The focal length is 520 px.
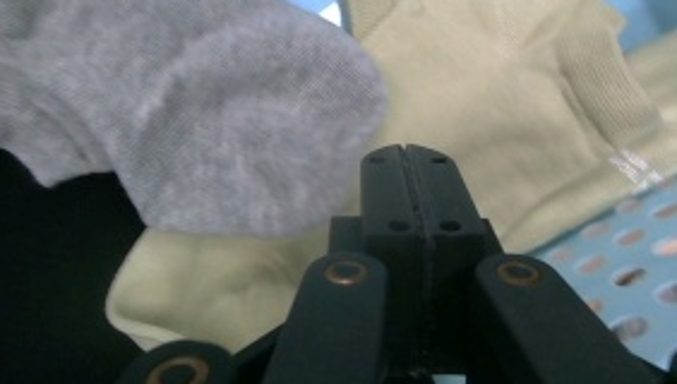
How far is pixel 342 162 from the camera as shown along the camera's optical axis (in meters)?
0.143

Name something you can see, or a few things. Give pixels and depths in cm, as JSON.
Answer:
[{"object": "pale yellow sock", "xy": [493, 94], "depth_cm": 17.1}]

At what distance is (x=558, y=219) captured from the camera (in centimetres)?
16.6

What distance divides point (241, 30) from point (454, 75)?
71 mm

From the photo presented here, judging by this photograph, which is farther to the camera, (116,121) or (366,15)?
(366,15)

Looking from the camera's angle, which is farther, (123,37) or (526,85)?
(526,85)

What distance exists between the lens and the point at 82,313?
6.07 inches

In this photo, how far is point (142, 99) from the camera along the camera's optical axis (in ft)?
0.457

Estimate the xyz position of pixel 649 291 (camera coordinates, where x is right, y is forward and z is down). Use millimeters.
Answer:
(75, 125, 24)

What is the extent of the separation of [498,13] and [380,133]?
0.059 meters

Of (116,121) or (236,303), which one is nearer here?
(116,121)

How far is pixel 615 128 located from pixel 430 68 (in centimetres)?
6.1

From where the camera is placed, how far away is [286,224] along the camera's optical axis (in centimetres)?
13.8

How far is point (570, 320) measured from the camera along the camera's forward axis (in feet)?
0.206

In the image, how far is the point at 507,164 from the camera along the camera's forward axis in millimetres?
169

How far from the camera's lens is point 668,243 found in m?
0.137

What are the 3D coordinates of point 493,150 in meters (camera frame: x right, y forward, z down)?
(0.051, 0.169, -0.014)

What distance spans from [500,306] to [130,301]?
112 mm
